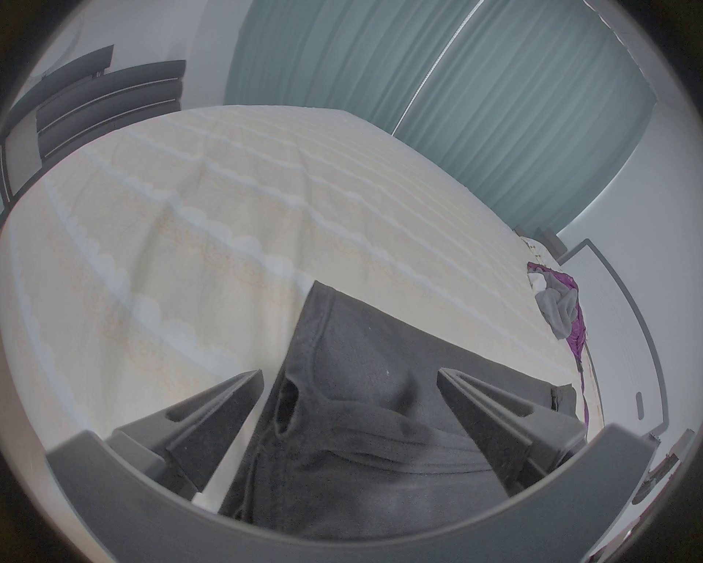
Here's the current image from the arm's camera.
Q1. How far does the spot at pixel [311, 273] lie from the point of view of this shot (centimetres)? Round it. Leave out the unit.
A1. 14

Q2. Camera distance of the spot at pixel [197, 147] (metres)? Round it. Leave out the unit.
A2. 0.17

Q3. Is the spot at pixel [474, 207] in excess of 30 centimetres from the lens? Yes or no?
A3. Yes

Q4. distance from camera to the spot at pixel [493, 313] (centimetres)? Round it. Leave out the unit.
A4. 24

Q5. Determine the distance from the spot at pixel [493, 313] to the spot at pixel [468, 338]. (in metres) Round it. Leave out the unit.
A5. 0.10

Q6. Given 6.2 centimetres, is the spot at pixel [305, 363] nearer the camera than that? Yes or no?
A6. No

